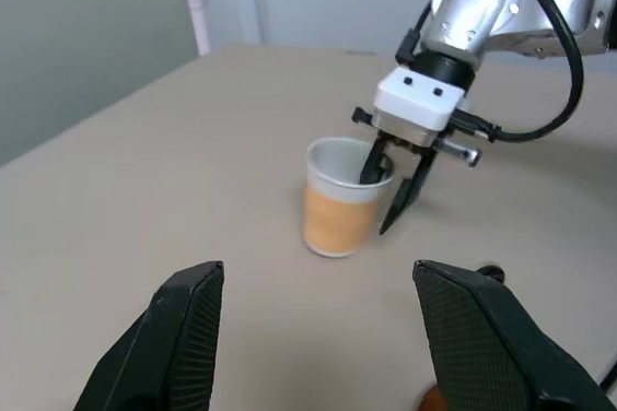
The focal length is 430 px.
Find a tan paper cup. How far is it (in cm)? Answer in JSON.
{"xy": [339, 207], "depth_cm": 34.4}
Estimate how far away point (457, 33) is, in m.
0.283
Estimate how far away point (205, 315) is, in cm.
8.2
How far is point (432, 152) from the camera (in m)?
0.323
